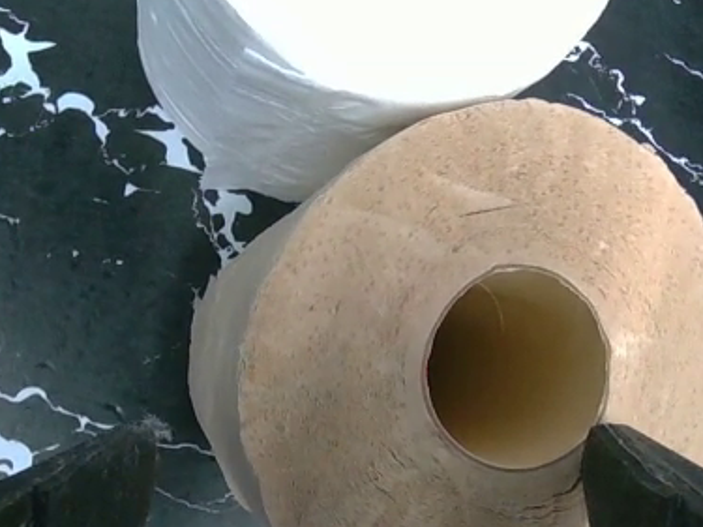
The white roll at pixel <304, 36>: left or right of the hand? left
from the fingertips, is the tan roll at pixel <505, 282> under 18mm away no
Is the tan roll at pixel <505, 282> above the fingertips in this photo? yes
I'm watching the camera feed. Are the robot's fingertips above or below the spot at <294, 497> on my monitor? above
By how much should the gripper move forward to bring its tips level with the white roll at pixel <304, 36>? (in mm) ~50mm
